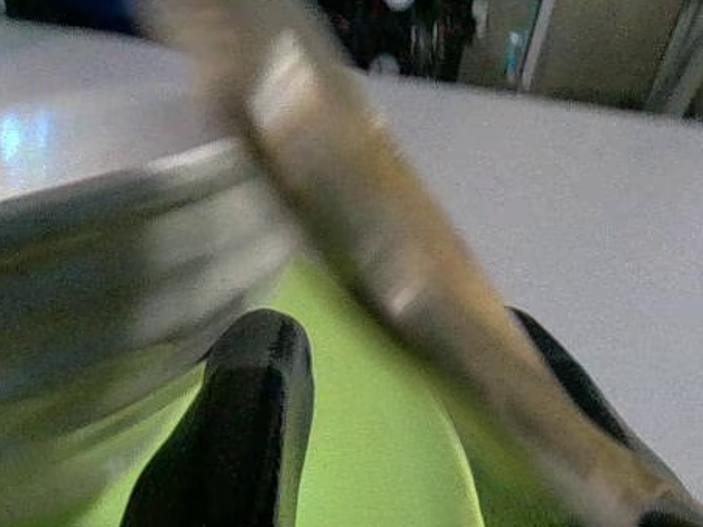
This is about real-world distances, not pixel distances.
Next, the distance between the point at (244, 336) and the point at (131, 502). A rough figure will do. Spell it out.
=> three centimetres
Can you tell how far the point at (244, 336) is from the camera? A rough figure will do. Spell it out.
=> eight centimetres
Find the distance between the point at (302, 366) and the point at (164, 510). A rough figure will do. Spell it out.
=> three centimetres
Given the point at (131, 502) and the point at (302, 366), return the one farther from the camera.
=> the point at (302, 366)
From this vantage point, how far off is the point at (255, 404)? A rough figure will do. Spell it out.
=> seven centimetres
